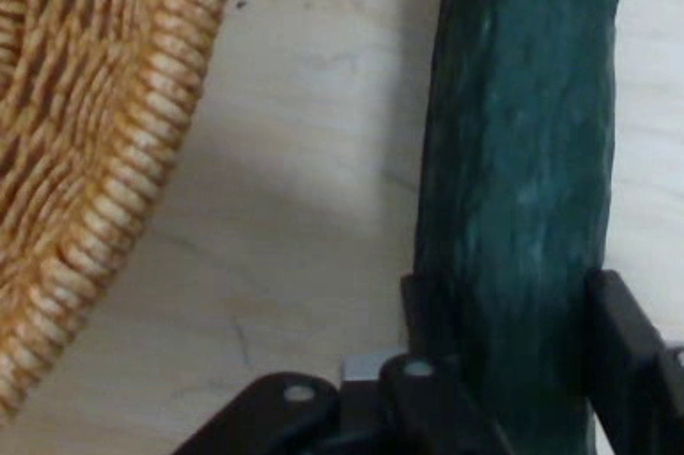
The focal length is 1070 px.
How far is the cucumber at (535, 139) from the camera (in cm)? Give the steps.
Real size ≈ 3.4 cm
Opposite edges: (426, 134), (613, 144)
Size in the image = √((613 − 426)² + (144 − 134)²) = 187 px
Depth = focal length × real size / size in the image = 1070 × 3.4 / 187 = 19.5 cm
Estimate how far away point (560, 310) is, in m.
0.188
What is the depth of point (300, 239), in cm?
23.1
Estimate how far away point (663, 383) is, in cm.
14.5
